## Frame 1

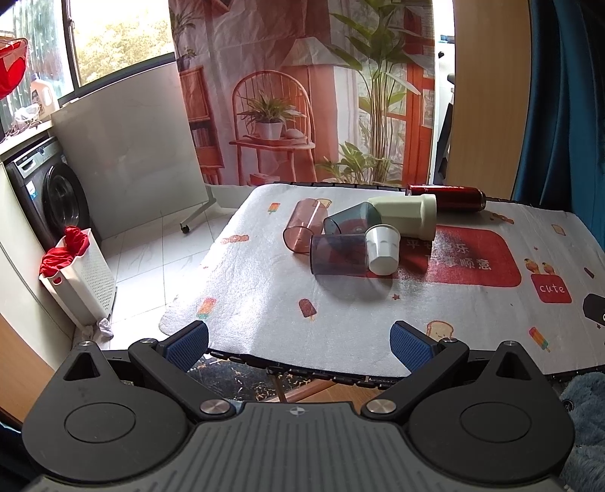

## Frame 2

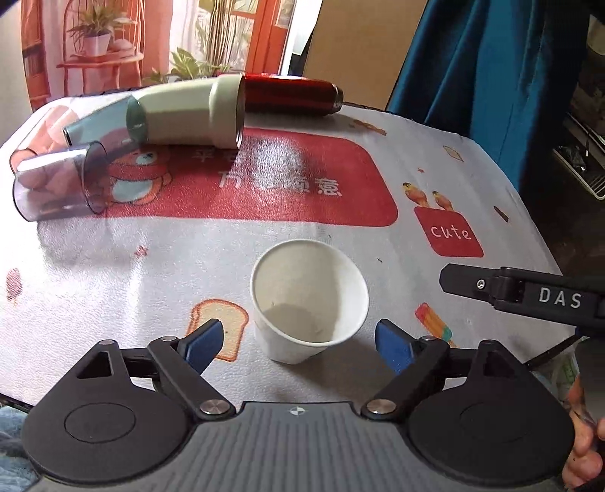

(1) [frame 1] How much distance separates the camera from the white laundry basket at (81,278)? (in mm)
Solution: 905
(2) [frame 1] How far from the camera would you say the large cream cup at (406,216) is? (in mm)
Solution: 480
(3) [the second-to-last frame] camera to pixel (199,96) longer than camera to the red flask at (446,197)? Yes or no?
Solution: yes
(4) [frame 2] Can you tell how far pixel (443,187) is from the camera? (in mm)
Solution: 371
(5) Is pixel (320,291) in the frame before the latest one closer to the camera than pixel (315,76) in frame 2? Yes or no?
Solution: yes
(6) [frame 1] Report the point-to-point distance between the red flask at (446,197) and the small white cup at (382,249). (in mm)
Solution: 262
